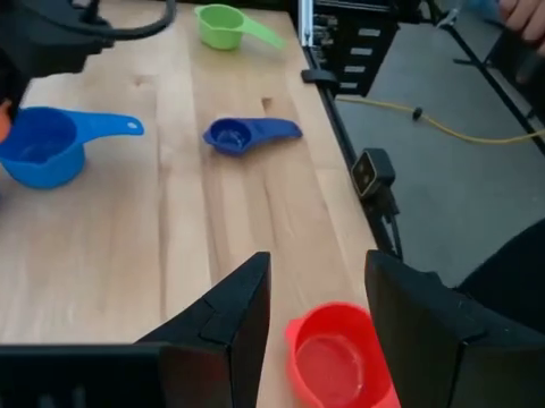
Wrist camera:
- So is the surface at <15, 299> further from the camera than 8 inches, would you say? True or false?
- true
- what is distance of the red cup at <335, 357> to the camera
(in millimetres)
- ~324 millimetres
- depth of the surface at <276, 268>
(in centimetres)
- ~37.2 centimetres
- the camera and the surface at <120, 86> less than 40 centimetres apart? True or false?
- false
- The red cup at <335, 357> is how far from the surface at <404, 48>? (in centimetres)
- ~247.8 centimetres
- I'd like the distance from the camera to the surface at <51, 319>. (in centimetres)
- ~31.2 centimetres
